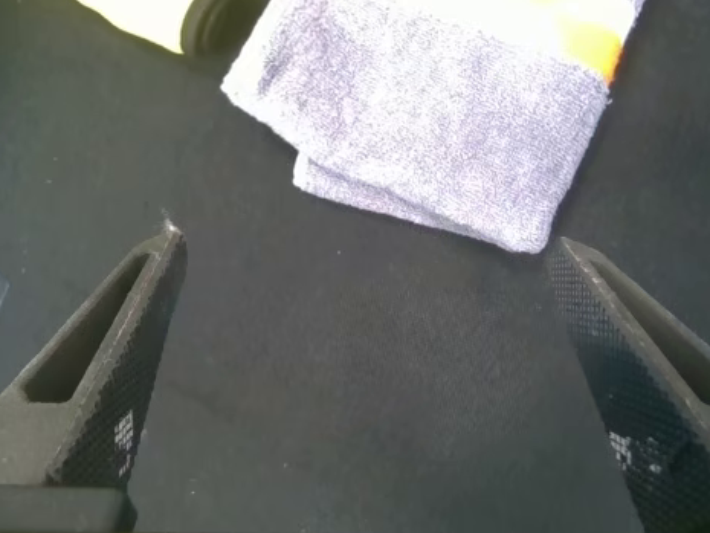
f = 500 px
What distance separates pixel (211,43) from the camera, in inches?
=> Pixel (211,43) sits about 11.4 inches away.
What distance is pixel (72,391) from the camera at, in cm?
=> 8.4 centimeters, roughly.
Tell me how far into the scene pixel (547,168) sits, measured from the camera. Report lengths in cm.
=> Maybe 23.8 centimeters.
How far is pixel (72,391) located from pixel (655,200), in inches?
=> Around 11.6 inches, point to point.
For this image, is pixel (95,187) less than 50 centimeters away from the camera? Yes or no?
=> yes
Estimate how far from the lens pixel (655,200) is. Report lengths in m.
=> Roughly 0.279 meters from the viewpoint.
